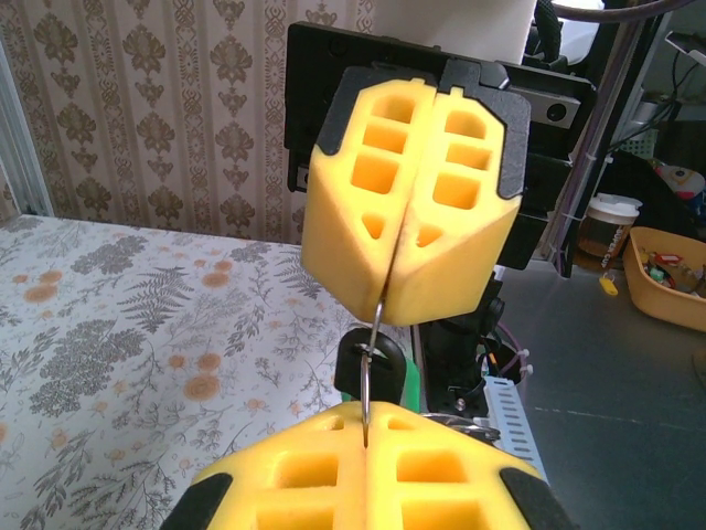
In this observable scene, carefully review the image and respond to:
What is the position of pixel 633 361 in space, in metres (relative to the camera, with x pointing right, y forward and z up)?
(0.402, 0.617, -0.139)

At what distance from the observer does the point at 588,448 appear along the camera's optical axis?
488 mm

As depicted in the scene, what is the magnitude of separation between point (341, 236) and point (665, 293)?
75.9 cm

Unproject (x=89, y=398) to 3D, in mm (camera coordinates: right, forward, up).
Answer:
(-296, 472, -147)

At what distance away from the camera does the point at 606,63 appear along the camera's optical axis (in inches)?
26.17

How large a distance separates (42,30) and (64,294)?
0.428 m

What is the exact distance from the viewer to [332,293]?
4.07 inches

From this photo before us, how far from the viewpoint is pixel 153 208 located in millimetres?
841

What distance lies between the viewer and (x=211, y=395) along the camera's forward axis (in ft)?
1.617

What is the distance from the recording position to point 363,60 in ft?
0.444

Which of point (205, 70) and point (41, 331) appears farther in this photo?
point (205, 70)

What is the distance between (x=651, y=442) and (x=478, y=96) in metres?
0.561

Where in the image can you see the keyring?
(374, 331)

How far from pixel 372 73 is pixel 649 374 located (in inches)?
26.04

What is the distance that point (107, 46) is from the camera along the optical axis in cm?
68.5

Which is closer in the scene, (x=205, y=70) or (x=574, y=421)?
(x=574, y=421)

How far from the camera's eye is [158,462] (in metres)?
0.420

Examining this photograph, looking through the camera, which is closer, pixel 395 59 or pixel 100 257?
pixel 395 59

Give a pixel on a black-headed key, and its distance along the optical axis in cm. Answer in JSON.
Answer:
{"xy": [392, 370], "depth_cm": 10.4}
